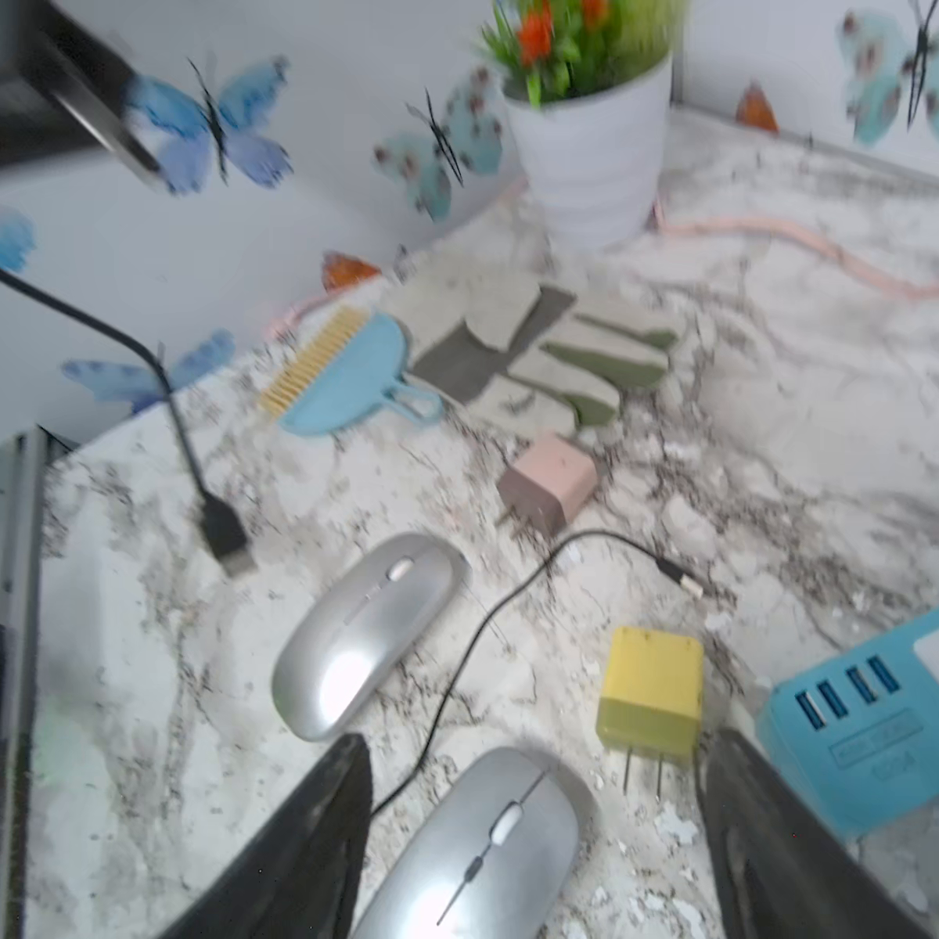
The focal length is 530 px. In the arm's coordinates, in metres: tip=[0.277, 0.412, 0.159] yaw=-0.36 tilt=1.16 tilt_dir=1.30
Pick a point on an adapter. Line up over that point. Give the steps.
Adapter: at (929, 706)
Spot straight below the gripper: (602, 855)
Error right in the image ~ 0.124 m
Error up in the image ~ 0.037 m
Image right, in the arm's axes = (cos(yaw), sin(yaw)) = (cos(-0.36), sin(-0.36)) = (0.936, -0.352)
Image up, in the arm's axes = (-sin(yaw), cos(yaw)) = (0.352, 0.936)
Move = error right * image right + error up * image up = 0.124 * (0.936, -0.352) + 0.037 * (0.352, 0.936) = (0.129, -0.009) m
New position = tip + move = (0.277, 0.412) + (0.129, -0.009) = (0.406, 0.403) m
Distance to move = sqrt(0.129**2 + (-0.009)**2) = 0.129 m
Already lined up (within 0.02 m)? 0.129 >= 0.02, so no
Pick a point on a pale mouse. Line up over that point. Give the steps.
Pale mouse: at (381, 604)
Spot straight below the gripper: (602, 855)
Error right in the image ~ -0.104 m
Error up in the image ~ 0.100 m
Image right, in the arm's axes = (cos(yaw), sin(yaw)) = (cos(-0.36), sin(-0.36)) = (0.936, -0.352)
Image up, in the arm's axes = (-sin(yaw), cos(yaw)) = (0.352, 0.936)
Move = error right * image right + error up * image up = -0.104 * (0.936, -0.352) + 0.100 * (0.352, 0.936) = (-0.062, 0.130) m
New position = tip + move = (0.277, 0.412) + (-0.062, 0.130) = (0.215, 0.542) m
Distance to move = sqrt((-0.062)**2 + 0.130**2) = 0.144 m
Already lined up (within 0.02 m)? 0.144 >= 0.02, so no
